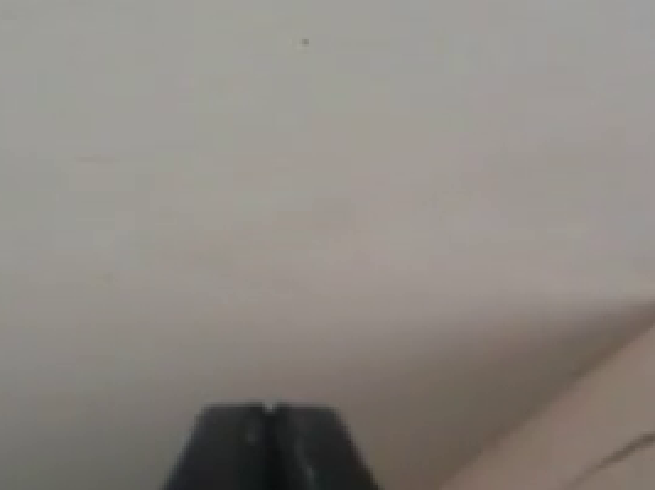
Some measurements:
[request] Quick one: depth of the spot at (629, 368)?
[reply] ~19.9 cm
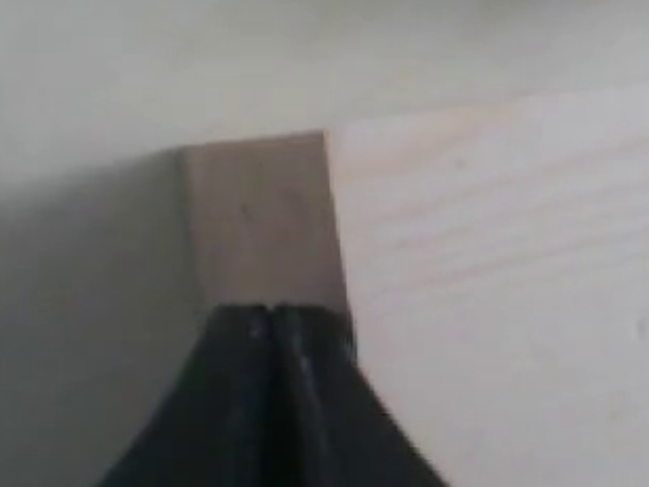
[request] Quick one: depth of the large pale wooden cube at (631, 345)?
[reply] ~12.8 cm
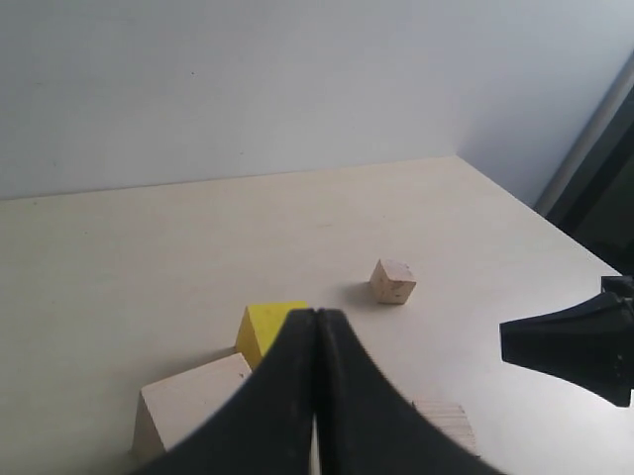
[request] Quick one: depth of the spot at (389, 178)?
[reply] ~90.2 cm
